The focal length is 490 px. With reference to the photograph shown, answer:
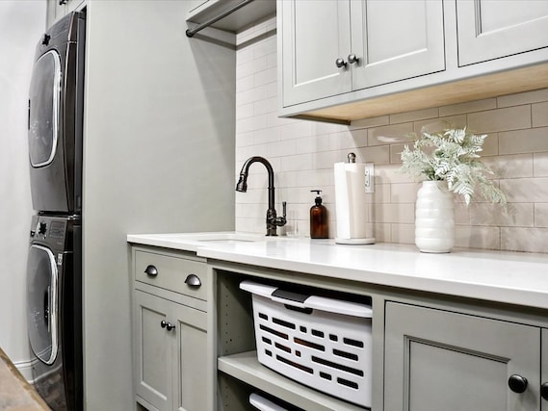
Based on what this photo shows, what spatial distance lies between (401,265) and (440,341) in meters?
0.25

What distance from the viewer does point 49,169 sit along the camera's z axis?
7.99 ft

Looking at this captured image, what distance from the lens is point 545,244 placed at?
1.53 metres

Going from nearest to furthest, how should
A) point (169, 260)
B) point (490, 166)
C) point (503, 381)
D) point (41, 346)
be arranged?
point (503, 381)
point (490, 166)
point (169, 260)
point (41, 346)

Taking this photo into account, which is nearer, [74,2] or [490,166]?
[490,166]

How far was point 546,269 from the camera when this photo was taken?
118cm

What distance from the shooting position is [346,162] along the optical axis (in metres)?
2.19

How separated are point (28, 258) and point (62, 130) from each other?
34.7 inches

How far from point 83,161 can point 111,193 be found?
20 cm

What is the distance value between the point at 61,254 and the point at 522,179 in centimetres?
199

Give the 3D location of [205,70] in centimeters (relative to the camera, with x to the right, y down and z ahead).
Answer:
(-39, -76, 275)

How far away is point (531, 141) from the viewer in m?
1.56

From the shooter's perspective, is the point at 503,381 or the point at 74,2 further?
the point at 74,2

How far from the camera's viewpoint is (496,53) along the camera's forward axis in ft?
4.26

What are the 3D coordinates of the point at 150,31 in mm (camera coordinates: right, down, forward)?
(-642, -908, 2527)

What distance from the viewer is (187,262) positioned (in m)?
2.00

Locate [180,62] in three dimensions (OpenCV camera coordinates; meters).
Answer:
(-0.51, -0.78, 2.65)

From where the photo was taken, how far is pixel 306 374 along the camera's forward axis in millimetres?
1479

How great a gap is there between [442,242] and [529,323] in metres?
0.62

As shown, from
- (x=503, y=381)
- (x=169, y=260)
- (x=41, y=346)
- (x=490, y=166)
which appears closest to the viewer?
(x=503, y=381)

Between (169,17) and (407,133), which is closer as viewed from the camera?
(407,133)

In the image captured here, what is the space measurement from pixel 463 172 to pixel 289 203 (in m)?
1.13

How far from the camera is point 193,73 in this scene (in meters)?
2.70
